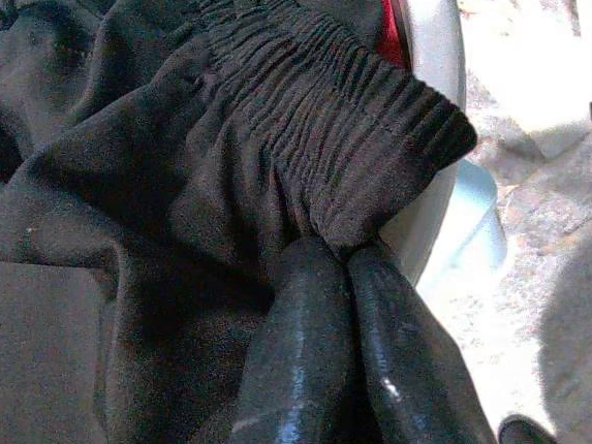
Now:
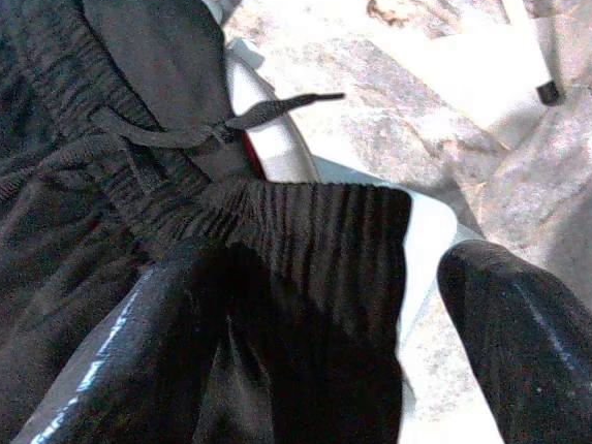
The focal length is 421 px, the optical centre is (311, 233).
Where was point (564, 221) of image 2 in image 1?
[588, 238]
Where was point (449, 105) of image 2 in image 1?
[498, 104]
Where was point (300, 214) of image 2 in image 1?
moved
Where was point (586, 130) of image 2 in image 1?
out of view
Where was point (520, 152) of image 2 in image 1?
[558, 163]
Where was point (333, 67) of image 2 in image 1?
hidden
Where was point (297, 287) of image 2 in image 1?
moved
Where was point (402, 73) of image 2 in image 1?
hidden
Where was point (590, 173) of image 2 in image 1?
out of view
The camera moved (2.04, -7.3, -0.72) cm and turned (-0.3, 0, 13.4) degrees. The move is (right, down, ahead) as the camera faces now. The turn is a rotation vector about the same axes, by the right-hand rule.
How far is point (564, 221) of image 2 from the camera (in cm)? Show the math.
Match in image 1: (588, 238)
Lens distortion: small
With the camera's turn undone = (588, 238) rotated by (0.3, 0, -13.4) degrees = (581, 171)
Parallax in y = 171 − 221 = -50 px
Pixels from centre = 171 − 233 = -62 px
Depth = (focal length × move down − pixels from centre × move ahead) / parallax = (421 × (-7.3) − (-62) × (-0.72)) / (-50) = (-3073.3 − 44.64) / (-50) = -3117.94 / (-50) = 62.4 cm
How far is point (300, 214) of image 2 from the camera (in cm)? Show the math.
Match in image 1: it moved, so can't triangulate
Depth by eye ≈ 9.9 cm
